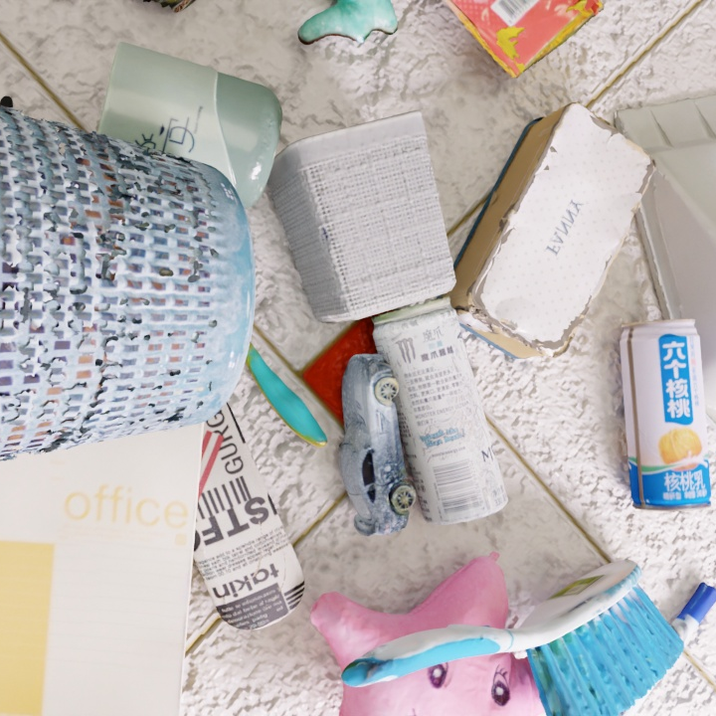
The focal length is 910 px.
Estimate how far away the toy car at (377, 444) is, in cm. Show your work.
Edges: (357, 355), (386, 534)
Physical size ≈ 12.1 cm
Size in the image = √((386 − 357)² + (534 − 355)²) = 181 px
Depth = focal length × physical size / size in the image = 910 × 12.1 / 181 = 60.8 cm
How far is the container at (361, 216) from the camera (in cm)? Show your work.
Edges: (336, 130), (381, 313)
Physical size ≈ 12.3 cm
Size in the image = √((381 − 336)² + (313 − 130)²) = 188 px
Depth = focal length × physical size / size in the image = 910 × 12.3 / 188 = 59.5 cm
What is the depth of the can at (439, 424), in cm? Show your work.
Edges: (409, 306), (470, 520)
Physical size ≈ 15.0 cm
Size in the image = √((470 − 409)² + (520 − 306)²) = 223 px
Depth = focal length × physical size / size in the image = 910 × 15.0 / 223 = 61.2 cm
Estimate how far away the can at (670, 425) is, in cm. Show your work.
Edges: (657, 321), (670, 508)
Physical size ≈ 13.4 cm
Size in the image = √((670 − 657)² + (508 − 321)²) = 187 px
Depth = focal length × physical size / size in the image = 910 × 13.4 / 187 = 65.2 cm
